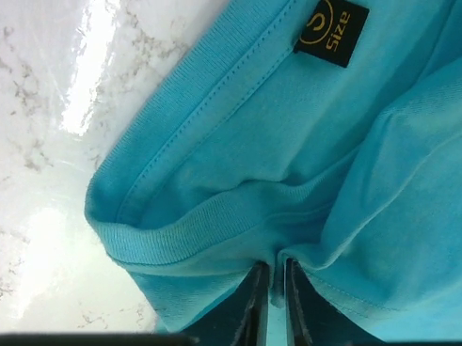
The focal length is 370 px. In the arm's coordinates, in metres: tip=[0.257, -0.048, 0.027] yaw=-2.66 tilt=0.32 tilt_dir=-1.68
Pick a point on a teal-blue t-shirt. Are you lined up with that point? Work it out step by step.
Teal-blue t-shirt: pixel (408, 171)
Going straight down, the gripper lands at: (274, 268)
Error right in the picture ≈ 0.049 m
Error up in the picture ≈ 0.040 m
Picture right, in the arm's axes = (cos(yaw), sin(yaw)) = (cos(-2.66), sin(-2.66)) = (-0.886, -0.463)
Picture up, in the arm's axes = (-sin(yaw), cos(yaw)) = (0.463, -0.886)
Move = error right · picture right + error up · picture up = 0.049 · (-0.886, -0.463) + 0.040 · (0.463, -0.886) = (-0.025, -0.058) m
New position = tip + move = (0.257, -0.048) + (-0.025, -0.058) = (0.232, -0.106) m
Length of the move = √((-0.025)² + (-0.058)²) = 0.063 m
Lined up (within 0.02 m)? 0.063 ≥ 0.02, so no
